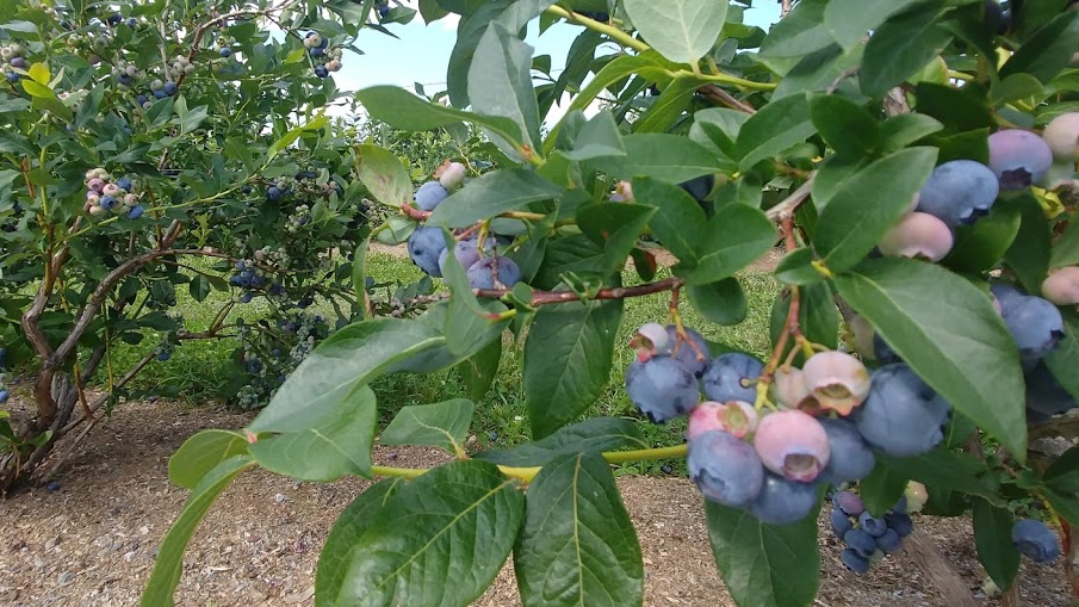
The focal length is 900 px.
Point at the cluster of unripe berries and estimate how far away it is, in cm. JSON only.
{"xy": [781, 419], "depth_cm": 16.4}
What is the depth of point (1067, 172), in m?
0.185
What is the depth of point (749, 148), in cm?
19.0
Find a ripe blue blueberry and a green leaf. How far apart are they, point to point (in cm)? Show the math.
Ripe blue blueberry: at (901, 413), depth ≈ 16.3 cm
Green leaf: at (946, 340), depth ≈ 14.8 cm
Difference across the image ≈ 1.5 cm
Depth difference = 16.3 - 14.8 = 1.5 cm
Total distance = sqrt(difference across the image^2 + depth difference^2) = sqrt(1.5^2 + 1.5^2) = 2.1 cm
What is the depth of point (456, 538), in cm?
20.7
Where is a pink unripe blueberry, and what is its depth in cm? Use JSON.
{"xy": [917, 239], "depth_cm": 16.3}
